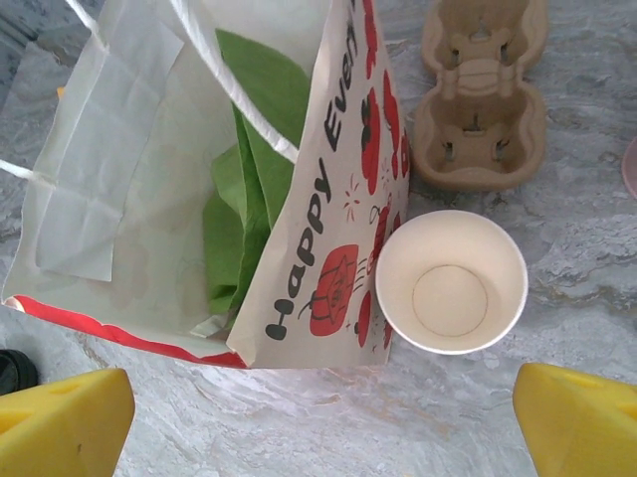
Taking 86 millimeters as the threshold, is the bag at (328, 199) beyond it from the camera?
Answer: yes
So how far away from us is the point at (28, 123) in this picture? (Unit: mm) Leave out the unit.
Answer: 631
Estimate how far from the lens the takeout coffee at (450, 281) is. (Unit: mm) Leave out the unit.
Answer: 331
Estimate the distance from the camera to the desk at (577, 229). (Unit: mm) Leave out the unit.
Answer: 334
The point at (167, 405) — depth? (Unit: mm) Leave out the unit.
Answer: 411
Compute the depth of the point at (168, 404) in camera coordinates. (Unit: mm) Leave out the unit.
Answer: 411
which one closer to camera, the point at (318, 106) or the point at (614, 165)?
Answer: point at (318, 106)
